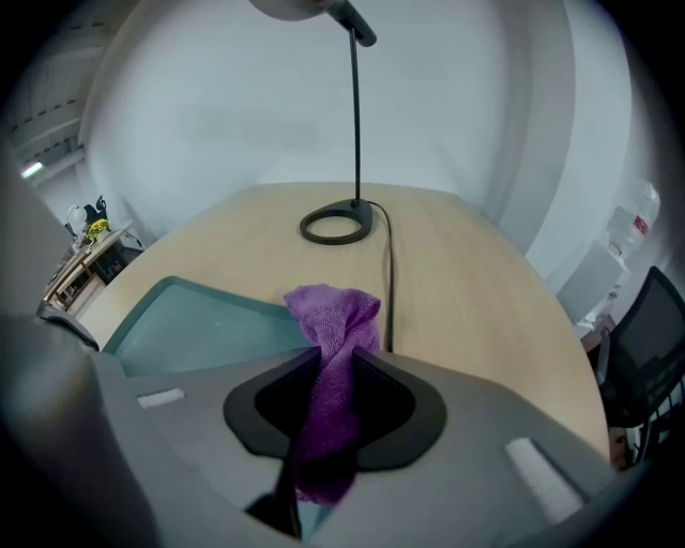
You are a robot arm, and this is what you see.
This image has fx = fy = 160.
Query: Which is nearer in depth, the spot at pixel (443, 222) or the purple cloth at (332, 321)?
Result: purple cloth at (332, 321)
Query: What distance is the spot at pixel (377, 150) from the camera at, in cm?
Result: 52.3
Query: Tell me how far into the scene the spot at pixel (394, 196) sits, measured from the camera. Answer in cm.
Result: 45.9
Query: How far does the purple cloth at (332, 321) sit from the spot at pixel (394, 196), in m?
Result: 0.471
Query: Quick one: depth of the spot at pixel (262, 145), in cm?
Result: 57.6
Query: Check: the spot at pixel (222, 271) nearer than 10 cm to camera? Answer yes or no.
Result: No.
